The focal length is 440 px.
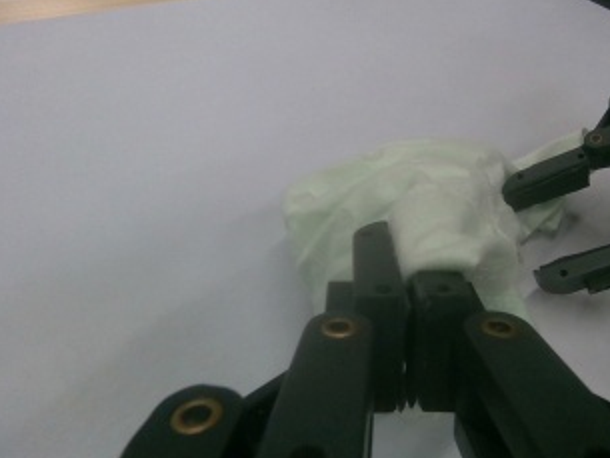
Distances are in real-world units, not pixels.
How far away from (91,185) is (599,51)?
41.7 centimetres

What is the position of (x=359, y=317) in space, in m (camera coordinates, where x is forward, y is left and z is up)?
(0.074, -0.009, -0.015)

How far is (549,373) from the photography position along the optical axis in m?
0.057

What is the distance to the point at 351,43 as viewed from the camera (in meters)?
0.320

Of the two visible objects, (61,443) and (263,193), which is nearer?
(61,443)

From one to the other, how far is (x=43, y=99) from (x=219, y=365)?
18.2 cm

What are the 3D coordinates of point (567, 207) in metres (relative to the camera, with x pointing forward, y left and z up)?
(0.224, -0.144, 0.012)

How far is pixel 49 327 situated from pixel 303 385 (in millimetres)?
137

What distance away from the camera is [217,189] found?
0.697 feet

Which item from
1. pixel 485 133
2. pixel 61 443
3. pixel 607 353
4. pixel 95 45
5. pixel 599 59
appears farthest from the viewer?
pixel 599 59

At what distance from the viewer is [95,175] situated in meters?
0.213

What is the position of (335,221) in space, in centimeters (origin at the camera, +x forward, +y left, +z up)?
(13.8, -1.0, 0.2)

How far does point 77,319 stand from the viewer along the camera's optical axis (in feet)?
0.542

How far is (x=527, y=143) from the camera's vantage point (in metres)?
0.258

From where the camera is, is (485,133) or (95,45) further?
(95,45)

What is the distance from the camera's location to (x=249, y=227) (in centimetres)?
19.9

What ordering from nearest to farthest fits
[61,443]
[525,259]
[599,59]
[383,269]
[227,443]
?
1. [227,443]
2. [383,269]
3. [61,443]
4. [525,259]
5. [599,59]

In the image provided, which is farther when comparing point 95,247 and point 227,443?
point 95,247

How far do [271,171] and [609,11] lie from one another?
0.447 meters

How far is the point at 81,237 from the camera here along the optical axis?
0.189m

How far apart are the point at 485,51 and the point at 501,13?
92 mm

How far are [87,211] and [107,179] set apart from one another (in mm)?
20

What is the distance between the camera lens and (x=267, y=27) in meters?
0.324
